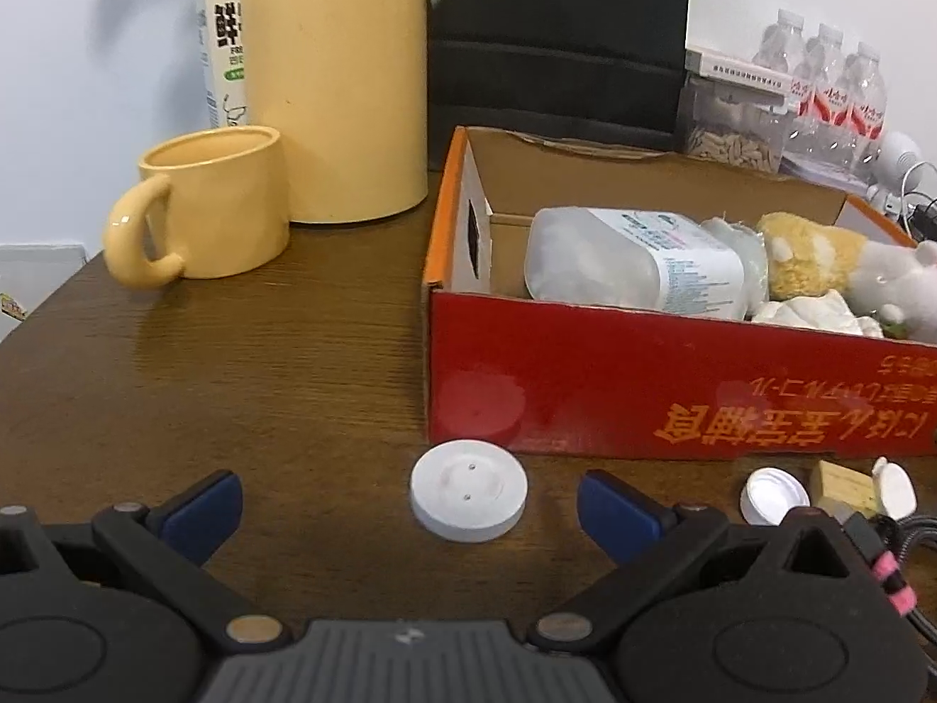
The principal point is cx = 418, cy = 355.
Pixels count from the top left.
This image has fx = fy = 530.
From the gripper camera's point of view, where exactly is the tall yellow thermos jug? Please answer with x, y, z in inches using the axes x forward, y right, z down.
(12.0, -1.9, -7.6)
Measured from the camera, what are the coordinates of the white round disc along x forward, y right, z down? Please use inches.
(6.7, 0.8, 2.0)
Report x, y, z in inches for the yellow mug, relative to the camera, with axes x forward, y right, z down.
(11.3, -4.6, -3.2)
